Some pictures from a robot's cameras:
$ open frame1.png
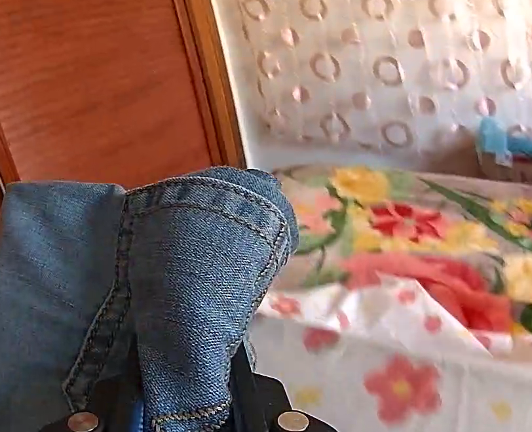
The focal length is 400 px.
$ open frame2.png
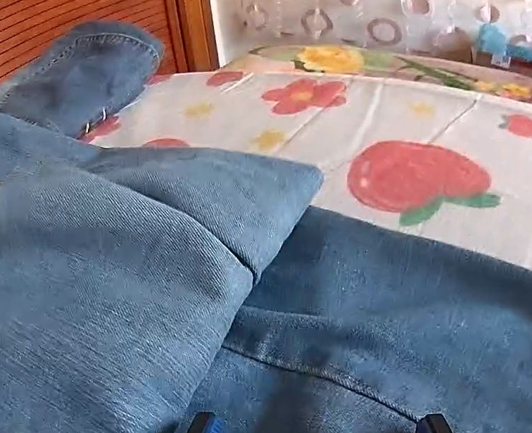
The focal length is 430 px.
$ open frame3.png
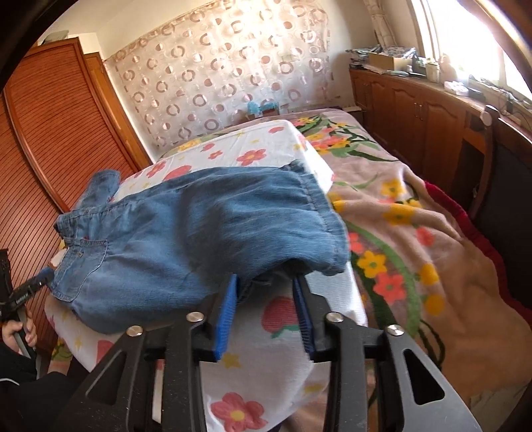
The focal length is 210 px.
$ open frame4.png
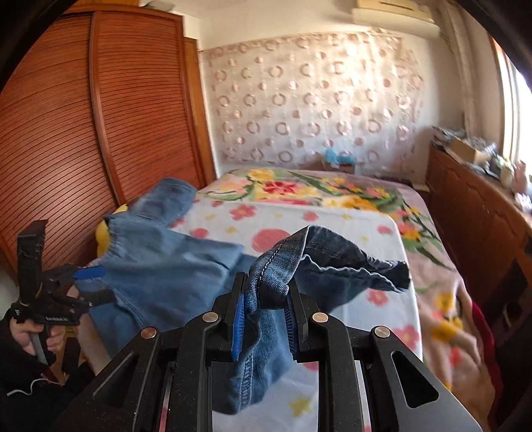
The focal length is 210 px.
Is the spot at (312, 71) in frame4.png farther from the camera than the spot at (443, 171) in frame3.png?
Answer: Yes
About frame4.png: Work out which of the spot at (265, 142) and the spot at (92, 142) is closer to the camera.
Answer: spot at (92, 142)
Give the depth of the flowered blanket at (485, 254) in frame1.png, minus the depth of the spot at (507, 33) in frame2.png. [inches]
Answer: -26.6
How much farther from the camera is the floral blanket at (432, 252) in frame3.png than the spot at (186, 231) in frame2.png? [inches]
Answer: 7.7
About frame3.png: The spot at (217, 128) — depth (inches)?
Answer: 79.6
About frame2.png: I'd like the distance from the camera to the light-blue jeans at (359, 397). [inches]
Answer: 4.8
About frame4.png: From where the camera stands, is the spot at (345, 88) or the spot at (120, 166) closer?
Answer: spot at (120, 166)
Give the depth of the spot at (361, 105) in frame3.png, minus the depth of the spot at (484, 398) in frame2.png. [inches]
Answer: 57.6
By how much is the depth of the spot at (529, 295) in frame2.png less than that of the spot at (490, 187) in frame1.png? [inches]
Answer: 43.0
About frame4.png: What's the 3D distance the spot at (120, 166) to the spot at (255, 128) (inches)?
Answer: 61.5
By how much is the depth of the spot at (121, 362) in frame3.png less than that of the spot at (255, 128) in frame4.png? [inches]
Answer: 79.7
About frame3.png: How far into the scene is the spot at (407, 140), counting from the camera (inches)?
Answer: 43.8
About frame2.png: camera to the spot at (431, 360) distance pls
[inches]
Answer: 5.1
